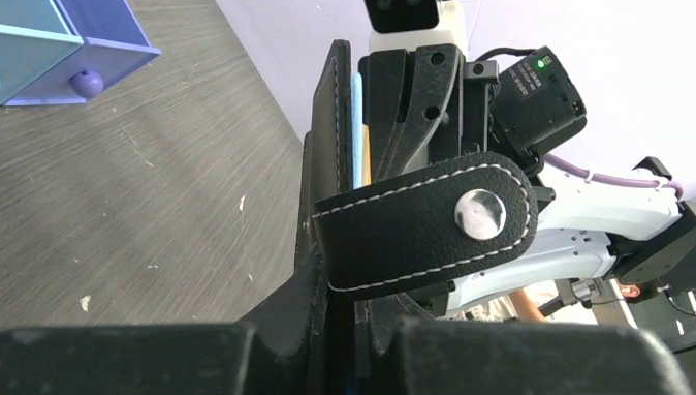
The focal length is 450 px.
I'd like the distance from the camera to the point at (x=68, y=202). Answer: Maybe 29 centimetres.
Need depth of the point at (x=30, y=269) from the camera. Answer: Its depth is about 25 centimetres.
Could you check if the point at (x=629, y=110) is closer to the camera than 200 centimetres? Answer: Yes.
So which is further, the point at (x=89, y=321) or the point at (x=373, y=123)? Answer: My answer is the point at (x=89, y=321).
